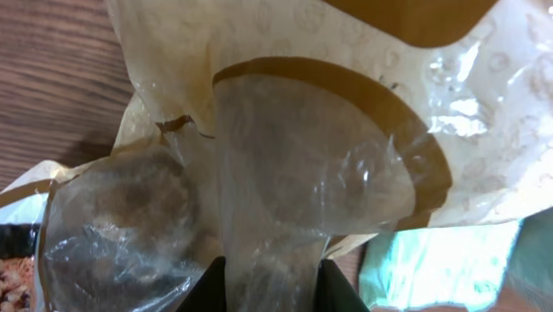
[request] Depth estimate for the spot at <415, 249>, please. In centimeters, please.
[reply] 15.7 centimeters
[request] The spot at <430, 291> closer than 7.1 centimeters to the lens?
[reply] no
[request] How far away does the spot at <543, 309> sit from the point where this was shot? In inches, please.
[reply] 5.7 inches
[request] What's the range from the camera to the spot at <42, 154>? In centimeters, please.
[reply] 15.0 centimeters
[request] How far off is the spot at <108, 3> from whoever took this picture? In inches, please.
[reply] 5.4 inches
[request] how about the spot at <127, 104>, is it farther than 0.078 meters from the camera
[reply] yes
